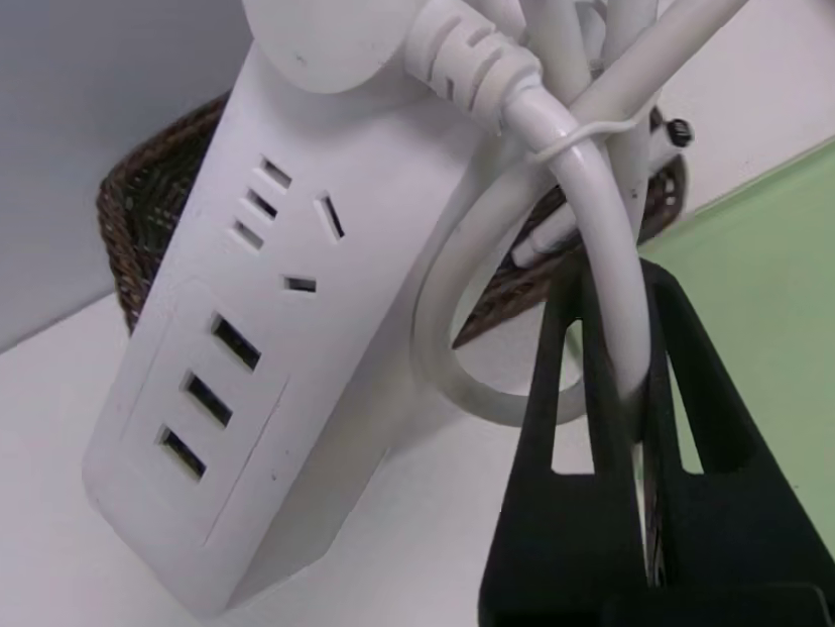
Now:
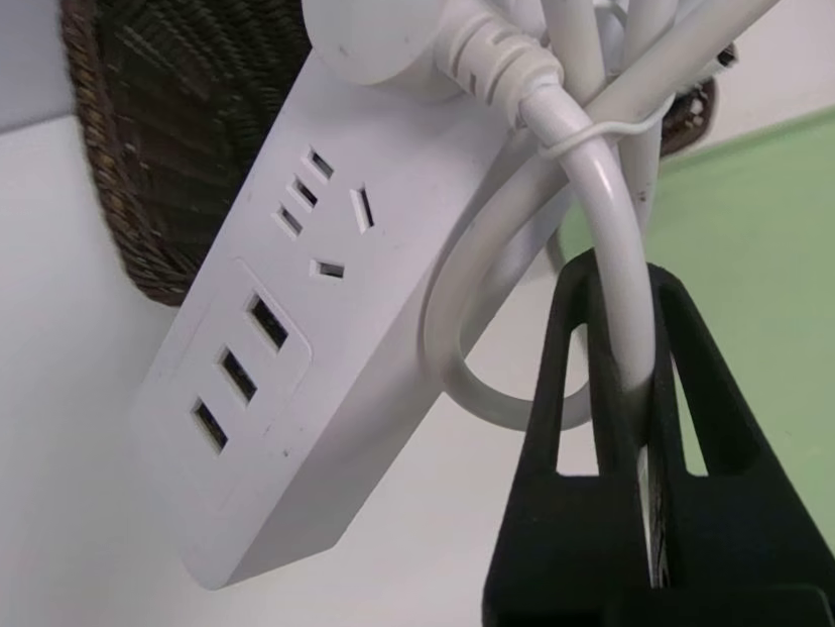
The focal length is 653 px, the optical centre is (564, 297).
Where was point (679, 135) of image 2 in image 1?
[657, 216]
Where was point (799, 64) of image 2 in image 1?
[791, 98]
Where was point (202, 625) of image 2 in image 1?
out of view
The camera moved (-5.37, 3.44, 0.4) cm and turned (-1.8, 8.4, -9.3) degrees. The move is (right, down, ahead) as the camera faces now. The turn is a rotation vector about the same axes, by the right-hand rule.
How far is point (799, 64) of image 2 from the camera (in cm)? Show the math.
Same point in image 1: (791, 98)
Lens distortion: small
With the camera's turn undone = (791, 98) rotated by (1.8, -8.4, 9.3) degrees = (719, 115)
Shift in x = 719 - 799 = -80 px
Pixels from centre = 719 - 564 = 155 px
Depth = (focal length * move right - pixels from centre * move ahead) / shift = (653 * (-5.37) - 155 * 0.4) / (-80) = (-3506.61 - 62) / (-80) = -3568.61 / (-80) = 44.6 cm
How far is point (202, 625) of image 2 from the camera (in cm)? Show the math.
Same point in image 1: out of view, so can't triangulate
Depth ~ 34.3 cm
